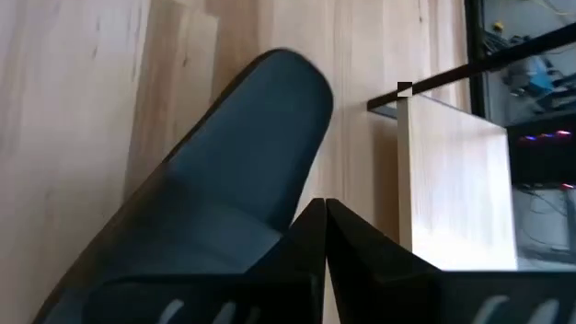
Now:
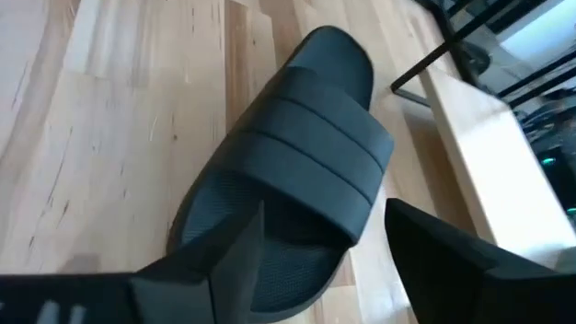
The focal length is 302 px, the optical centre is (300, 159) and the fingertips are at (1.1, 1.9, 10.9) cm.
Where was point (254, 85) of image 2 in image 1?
[173, 128]
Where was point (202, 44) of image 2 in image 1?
[105, 77]
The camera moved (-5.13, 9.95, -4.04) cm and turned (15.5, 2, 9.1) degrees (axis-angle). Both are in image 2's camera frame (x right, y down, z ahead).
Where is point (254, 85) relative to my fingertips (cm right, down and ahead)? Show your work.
Same point in image 1: (173, 128)
Lens distortion: small
Corrected for the turn = (173, 128) rotated by (-15.5, -2, -9.1) degrees = (161, 232)
Parallax in y = 232 - 85 = 147 px
Pixels from centre = 232 - 159 = 73 px
Depth = (focal length * move down - pixels from centre * move ahead) / parallax = (302 * 9.95 - 73 * (-4.04)) / 147 = (3004.9 - (-294.92)) / 147 = 3299.82 / 147 = 22.4 cm
Right of the camera = (x - centre x) * depth / focal length = (254 - 300) * 22.4 / 302 = -3.4 cm
Down from the camera = (y - centre y) * depth / focal length = (85 - 159) * 22.4 / 302 = -5.5 cm
From the fingertips = (right, down, depth) - fingertips = (-3.4, -5.5, 22.4) - (1.1, 1.9, 10.9) = (-4.5, -7.4, 11.5) cm
Is that point where the fingertips would close? no
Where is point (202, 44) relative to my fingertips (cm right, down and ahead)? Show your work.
Same point in image 1: (105, 77)
Lens distortion: small
Corrected for the turn = (105, 77) rotated by (-15.5, -2, -9.1) degrees = (90, 192)
Parallax in y = 192 - 44 = 148 px
Pixels from centre = 192 - 159 = 33 px
Depth = (focal length * move down - pixels from centre * move ahead) / parallax = (302 * 9.95 - 33 * (-4.04)) / 148 = (3004.9 - (-133.32)) / 148 = 3138.22 / 148 = 21.2 cm
Right of the camera = (x - centre x) * depth / focal length = (202 - 300) * 21.2 / 302 = -6.9 cm
Down from the camera = (y - centre y) * depth / focal length = (44 - 159) * 21.2 / 302 = -8.1 cm
From the fingertips = (right, down, depth) - fingertips = (-6.9, -8.1, 21.2) - (1.1, 1.9, 10.9) = (-8.0, -10.0, 10.3) cm
Is that point where the fingertips would close? no
